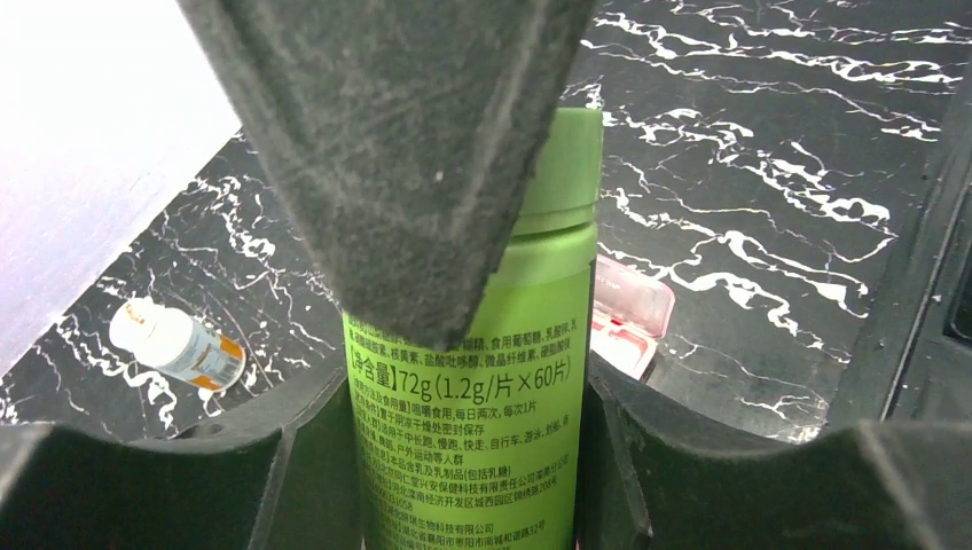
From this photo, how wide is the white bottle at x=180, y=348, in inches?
~2.0 inches
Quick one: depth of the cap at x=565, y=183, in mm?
~76 millimetres
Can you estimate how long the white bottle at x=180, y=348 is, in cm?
~11.5 centimetres
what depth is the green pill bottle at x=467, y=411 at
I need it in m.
~0.081 metres
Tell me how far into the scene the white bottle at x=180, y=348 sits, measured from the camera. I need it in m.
~0.401 metres
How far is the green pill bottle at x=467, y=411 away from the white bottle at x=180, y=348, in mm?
~401 millimetres
